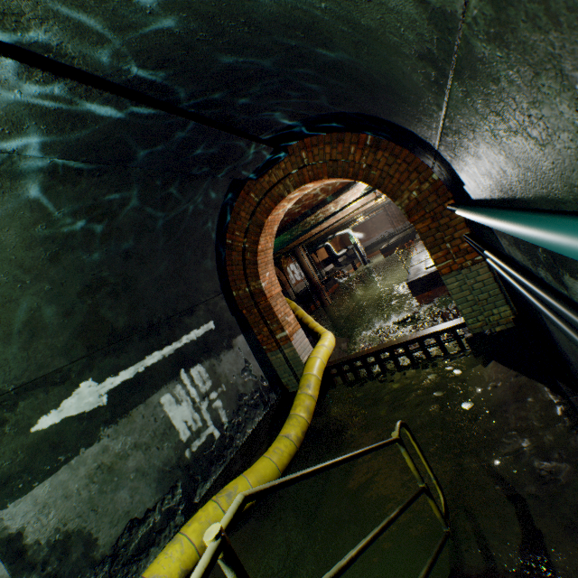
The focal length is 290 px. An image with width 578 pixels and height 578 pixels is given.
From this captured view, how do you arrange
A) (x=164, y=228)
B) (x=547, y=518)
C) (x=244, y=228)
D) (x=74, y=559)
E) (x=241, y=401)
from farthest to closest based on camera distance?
(x=244, y=228), (x=241, y=401), (x=164, y=228), (x=74, y=559), (x=547, y=518)

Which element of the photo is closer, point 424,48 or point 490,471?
point 424,48

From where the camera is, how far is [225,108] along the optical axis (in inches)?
123

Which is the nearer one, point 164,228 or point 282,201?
point 164,228

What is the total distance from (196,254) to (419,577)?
4.97 m

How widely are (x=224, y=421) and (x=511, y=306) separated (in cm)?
495

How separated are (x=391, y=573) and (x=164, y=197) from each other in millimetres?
4979

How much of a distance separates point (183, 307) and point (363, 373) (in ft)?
14.0

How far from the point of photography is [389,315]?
27.8 m

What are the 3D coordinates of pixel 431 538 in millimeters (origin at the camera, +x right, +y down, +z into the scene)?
(1377, 2417, 2797)

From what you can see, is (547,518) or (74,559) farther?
(74,559)

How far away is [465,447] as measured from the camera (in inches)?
133

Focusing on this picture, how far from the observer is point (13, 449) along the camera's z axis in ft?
9.42

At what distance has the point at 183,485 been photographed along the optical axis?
403cm

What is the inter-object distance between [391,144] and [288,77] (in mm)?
2456

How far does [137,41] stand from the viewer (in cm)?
191

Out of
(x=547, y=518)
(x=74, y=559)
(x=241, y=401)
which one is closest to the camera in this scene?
(x=547, y=518)

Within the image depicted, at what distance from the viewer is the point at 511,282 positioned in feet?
6.94

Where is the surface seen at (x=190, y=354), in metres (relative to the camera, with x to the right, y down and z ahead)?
(-1.69, 1.12, 4.93)

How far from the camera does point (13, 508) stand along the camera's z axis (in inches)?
107

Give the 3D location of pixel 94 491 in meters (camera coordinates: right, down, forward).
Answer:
(-2.19, 2.28, 3.25)

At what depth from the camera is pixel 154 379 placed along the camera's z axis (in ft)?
14.0

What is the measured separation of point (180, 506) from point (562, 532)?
4.05 metres
